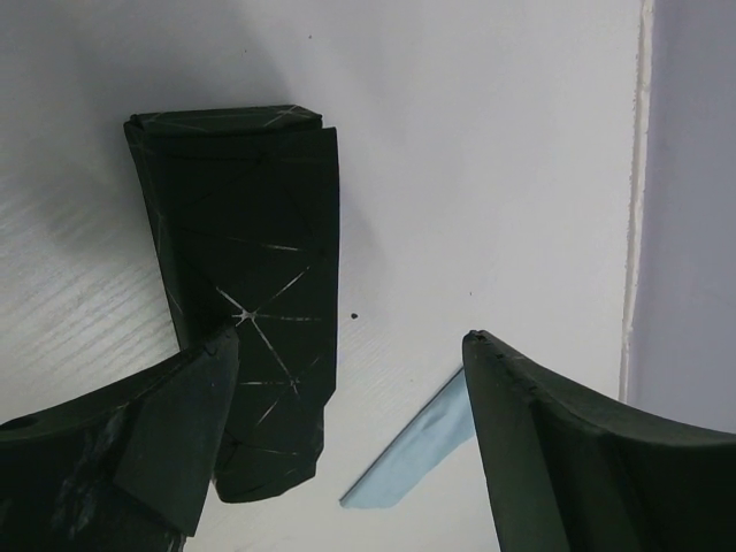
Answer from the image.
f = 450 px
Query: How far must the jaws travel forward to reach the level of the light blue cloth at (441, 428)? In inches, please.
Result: 1.7 inches
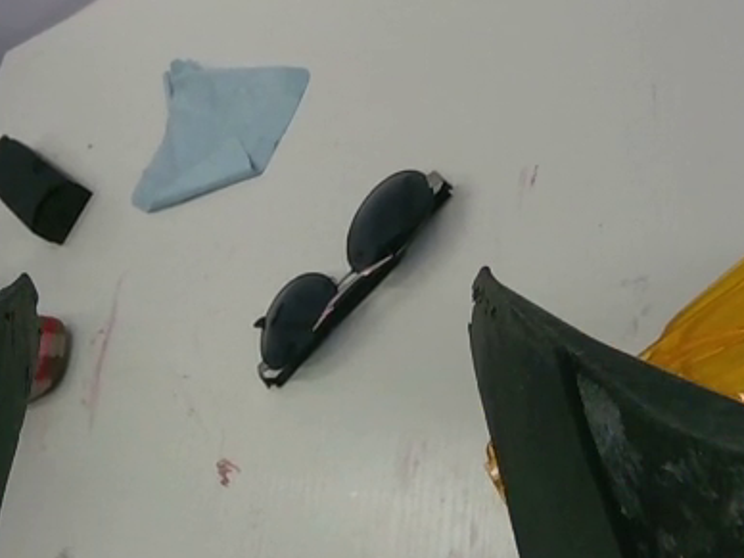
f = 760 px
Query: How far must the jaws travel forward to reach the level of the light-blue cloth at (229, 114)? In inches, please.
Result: 12.8 inches
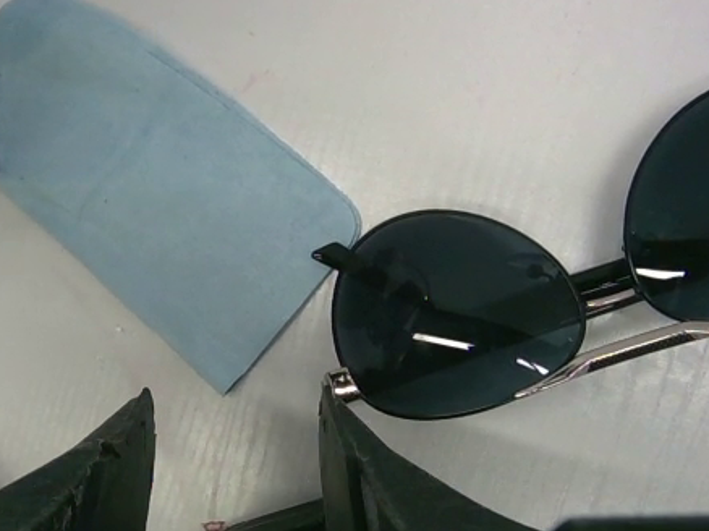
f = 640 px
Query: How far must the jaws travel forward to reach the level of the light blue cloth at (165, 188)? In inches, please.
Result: 3.2 inches
